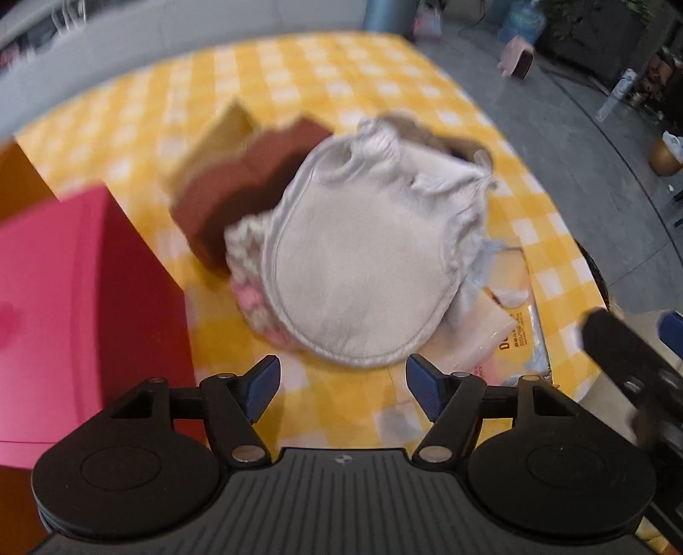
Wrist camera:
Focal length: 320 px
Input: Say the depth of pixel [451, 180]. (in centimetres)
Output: 17.0 cm
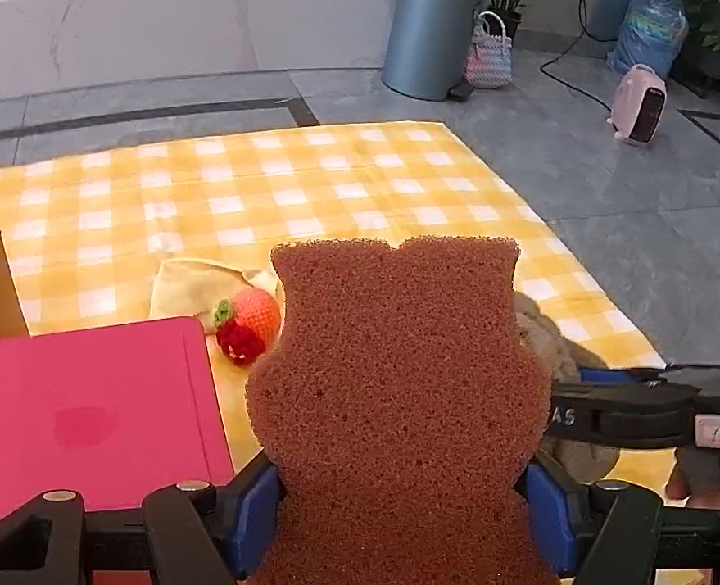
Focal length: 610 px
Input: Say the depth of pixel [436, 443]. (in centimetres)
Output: 11.8 cm
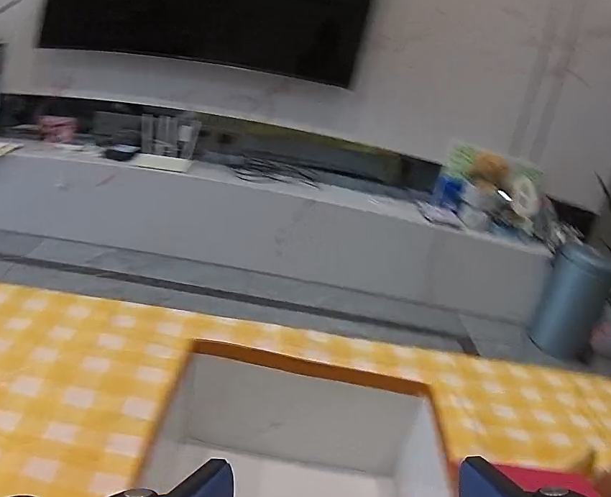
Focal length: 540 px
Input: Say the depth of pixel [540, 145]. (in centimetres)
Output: 187.7 cm
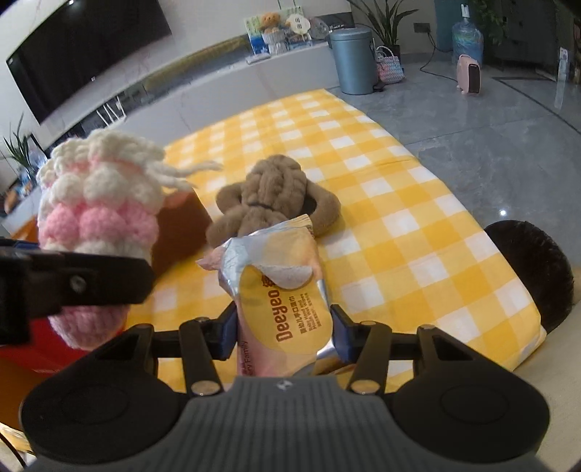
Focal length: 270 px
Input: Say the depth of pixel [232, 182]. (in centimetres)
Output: 32.5 cm
